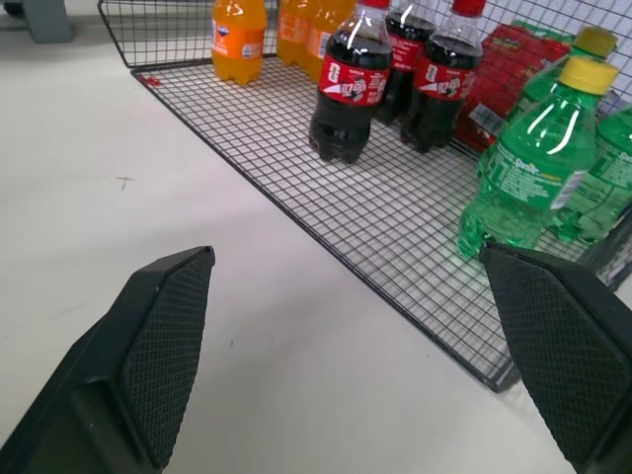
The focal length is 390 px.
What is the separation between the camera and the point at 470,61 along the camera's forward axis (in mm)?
382

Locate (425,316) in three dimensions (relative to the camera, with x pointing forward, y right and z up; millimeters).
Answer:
(278, 81, -58)

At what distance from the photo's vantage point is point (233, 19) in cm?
43.8

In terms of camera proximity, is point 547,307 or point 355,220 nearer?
point 547,307

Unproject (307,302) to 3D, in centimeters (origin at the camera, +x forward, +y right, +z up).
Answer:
(26.6, -0.2, -4.6)

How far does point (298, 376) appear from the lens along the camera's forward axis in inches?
8.85

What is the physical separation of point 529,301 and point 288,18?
1.798 ft

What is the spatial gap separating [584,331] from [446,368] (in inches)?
7.94

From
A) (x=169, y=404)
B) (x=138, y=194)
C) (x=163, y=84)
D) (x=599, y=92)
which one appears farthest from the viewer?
(x=163, y=84)

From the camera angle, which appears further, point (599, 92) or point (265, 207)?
point (265, 207)

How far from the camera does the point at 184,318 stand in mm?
80

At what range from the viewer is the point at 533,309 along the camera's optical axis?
0.258 ft

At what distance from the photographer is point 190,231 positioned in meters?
0.292

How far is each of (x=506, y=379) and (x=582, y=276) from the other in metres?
0.208

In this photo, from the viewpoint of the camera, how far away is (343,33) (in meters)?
0.338

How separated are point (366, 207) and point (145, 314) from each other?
0.309 m

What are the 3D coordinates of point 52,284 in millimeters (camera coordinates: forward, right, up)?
(236, -158, -31)

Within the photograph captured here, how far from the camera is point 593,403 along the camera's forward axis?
6.3 centimetres

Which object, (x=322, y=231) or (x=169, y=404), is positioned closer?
(x=169, y=404)

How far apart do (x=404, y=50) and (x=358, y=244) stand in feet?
0.793

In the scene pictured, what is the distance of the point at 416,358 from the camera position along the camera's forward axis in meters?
0.250

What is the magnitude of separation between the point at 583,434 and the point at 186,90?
479 mm

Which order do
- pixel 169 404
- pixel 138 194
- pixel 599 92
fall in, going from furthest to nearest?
1. pixel 138 194
2. pixel 599 92
3. pixel 169 404
